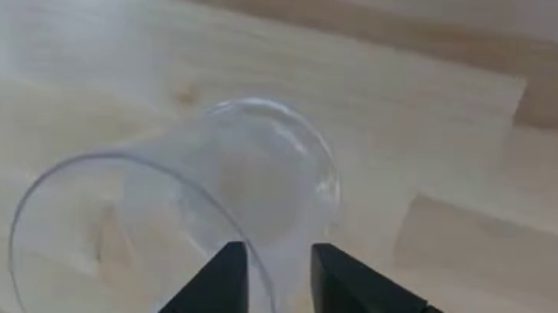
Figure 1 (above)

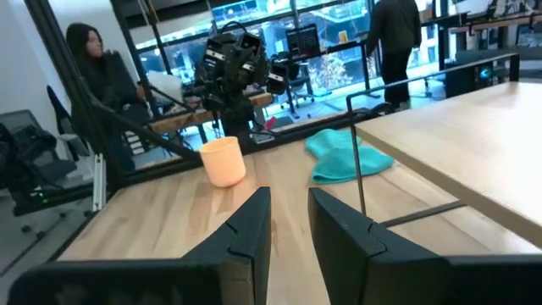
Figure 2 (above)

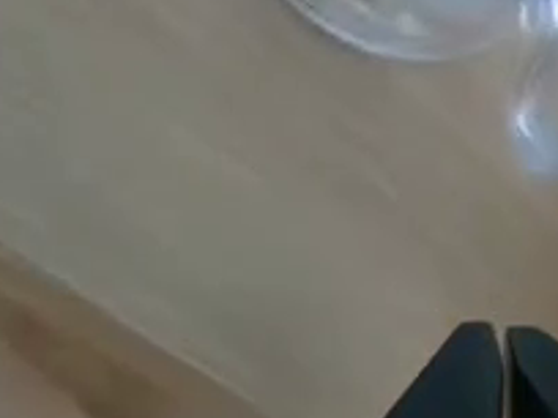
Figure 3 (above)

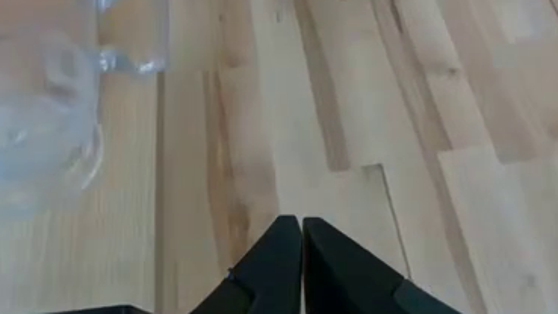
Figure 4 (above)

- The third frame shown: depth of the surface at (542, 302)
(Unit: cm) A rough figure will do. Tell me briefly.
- Estimated at 16 centimeters.
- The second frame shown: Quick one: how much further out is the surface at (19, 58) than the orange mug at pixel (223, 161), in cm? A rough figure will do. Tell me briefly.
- 244 centimeters farther.
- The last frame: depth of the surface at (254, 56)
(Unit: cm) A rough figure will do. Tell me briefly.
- It's 47 centimeters away.
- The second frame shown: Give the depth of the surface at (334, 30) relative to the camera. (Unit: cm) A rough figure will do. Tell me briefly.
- Close to 380 centimeters.
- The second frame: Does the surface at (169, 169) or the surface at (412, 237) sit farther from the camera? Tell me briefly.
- The surface at (169, 169) is further away.
